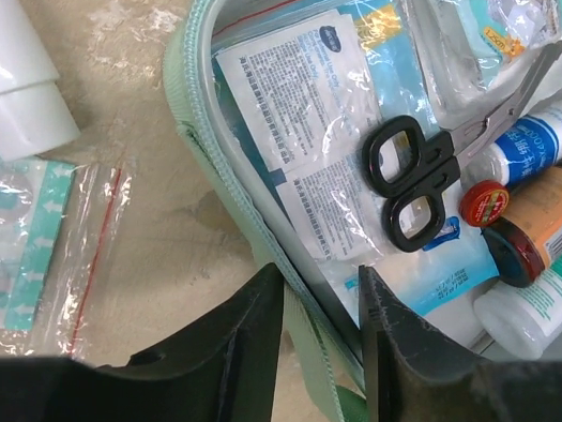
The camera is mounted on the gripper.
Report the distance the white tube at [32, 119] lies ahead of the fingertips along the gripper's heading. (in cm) 2.8
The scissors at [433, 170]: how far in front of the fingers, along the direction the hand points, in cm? 5.5
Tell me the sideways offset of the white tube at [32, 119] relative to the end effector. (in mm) left: 91
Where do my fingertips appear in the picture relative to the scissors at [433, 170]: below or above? below
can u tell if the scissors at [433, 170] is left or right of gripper right
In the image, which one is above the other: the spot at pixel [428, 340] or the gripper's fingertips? the gripper's fingertips
